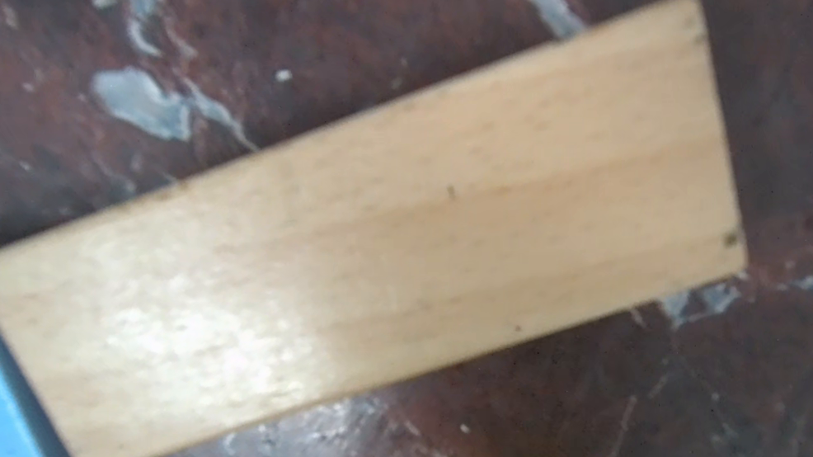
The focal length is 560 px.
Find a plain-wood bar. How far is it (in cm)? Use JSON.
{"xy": [364, 239], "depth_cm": 6.5}
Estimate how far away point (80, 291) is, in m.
0.067
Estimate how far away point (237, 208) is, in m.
0.064
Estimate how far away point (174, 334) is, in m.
0.069
